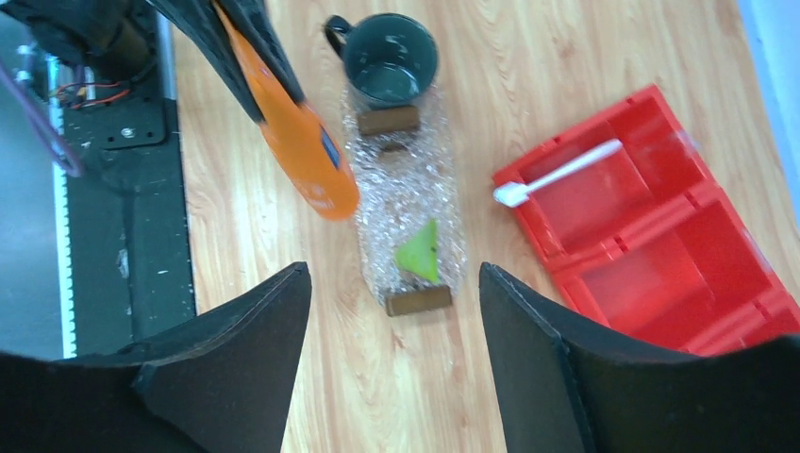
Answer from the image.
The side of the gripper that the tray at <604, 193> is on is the right.
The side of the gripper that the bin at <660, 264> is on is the right.
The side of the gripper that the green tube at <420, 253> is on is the right.
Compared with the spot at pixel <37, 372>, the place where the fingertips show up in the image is higher.
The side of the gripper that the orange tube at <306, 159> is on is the left.
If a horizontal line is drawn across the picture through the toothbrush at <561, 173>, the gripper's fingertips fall below it.
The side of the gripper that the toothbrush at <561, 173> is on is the right.
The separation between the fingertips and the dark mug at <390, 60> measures 0.364 m.
